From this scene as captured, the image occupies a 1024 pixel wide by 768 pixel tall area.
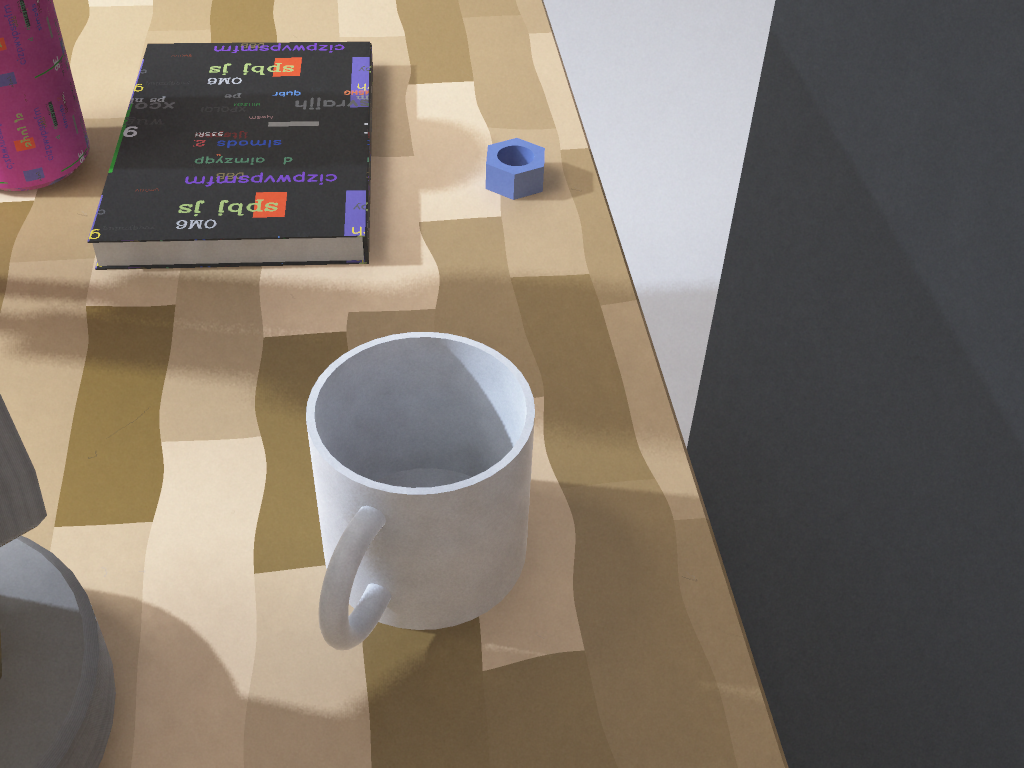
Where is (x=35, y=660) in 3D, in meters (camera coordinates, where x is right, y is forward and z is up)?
(-0.159, 0.390, -0.092)

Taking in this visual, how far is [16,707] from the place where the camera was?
0.377 metres

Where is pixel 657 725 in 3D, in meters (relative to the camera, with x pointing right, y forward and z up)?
(0.052, 0.418, -0.122)

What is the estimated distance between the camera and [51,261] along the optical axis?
23.49 inches

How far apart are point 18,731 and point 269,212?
30.6 centimetres

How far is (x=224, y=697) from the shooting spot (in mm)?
421

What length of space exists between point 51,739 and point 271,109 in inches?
16.04

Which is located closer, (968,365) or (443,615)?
(443,615)

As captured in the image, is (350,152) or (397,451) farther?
(350,152)

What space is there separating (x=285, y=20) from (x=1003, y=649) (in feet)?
2.119

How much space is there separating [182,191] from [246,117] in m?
0.077

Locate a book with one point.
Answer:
(241, 158)

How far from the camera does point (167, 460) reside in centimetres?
50.2

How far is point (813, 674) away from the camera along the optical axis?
3.787 ft

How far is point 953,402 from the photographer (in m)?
0.835

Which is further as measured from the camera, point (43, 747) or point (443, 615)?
point (443, 615)

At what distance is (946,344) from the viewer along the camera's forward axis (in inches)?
33.03

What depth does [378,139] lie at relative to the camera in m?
0.687
